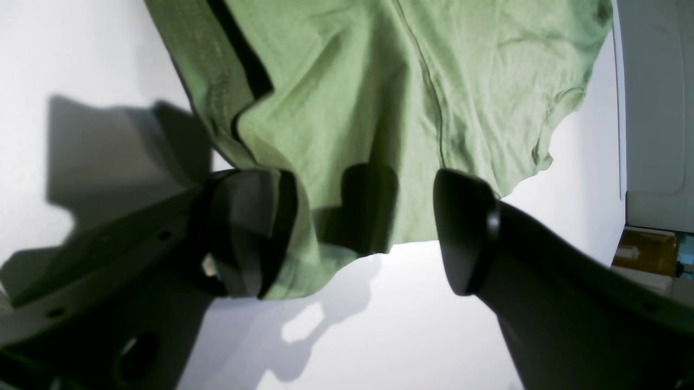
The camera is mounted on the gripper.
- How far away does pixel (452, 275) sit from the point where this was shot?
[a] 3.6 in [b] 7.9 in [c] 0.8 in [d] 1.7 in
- a
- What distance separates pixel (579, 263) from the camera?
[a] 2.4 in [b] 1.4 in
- a
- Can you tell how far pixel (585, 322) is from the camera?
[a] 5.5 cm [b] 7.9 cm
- a
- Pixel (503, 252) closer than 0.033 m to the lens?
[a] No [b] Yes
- a
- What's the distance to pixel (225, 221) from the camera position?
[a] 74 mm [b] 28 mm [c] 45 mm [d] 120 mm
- a
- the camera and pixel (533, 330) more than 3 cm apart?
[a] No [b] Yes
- b
